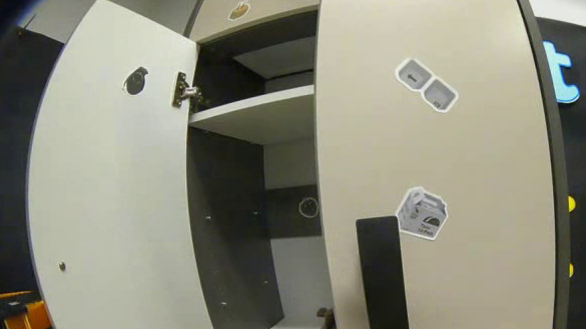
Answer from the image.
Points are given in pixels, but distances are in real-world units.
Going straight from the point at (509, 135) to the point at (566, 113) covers 82.5 cm.
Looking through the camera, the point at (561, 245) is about 24.8 cm away.
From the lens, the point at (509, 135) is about 27.8 cm away.
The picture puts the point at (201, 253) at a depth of 48.8 cm.
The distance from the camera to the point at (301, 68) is 70.9 cm.
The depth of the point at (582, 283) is 64.3 cm.
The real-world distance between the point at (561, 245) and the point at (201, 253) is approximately 50.7 cm.
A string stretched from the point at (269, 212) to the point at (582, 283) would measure 100.9 cm.
